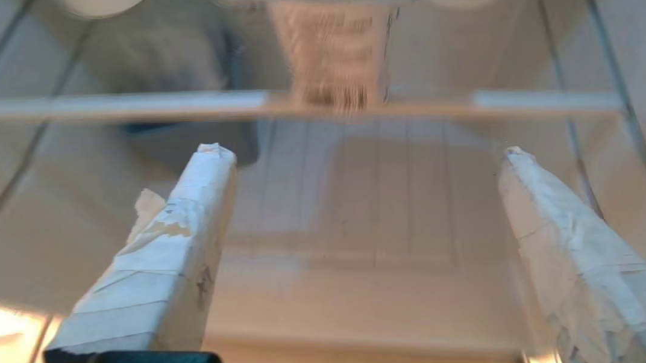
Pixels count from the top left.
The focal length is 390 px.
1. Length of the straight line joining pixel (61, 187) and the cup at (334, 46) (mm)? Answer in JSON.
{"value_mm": 209}
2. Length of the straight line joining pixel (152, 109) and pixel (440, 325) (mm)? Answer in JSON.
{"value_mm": 223}
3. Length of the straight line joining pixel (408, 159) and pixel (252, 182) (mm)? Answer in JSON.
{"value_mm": 131}
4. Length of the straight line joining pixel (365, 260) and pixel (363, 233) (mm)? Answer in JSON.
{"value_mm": 21}
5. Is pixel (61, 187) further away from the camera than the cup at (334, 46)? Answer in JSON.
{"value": true}
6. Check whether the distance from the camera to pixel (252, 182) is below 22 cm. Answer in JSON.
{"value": false}
